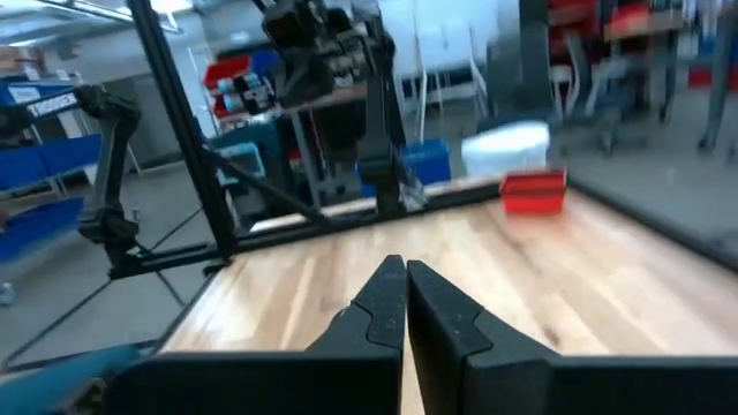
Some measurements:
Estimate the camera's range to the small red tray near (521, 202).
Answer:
674 mm
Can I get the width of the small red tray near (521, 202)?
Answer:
105 mm
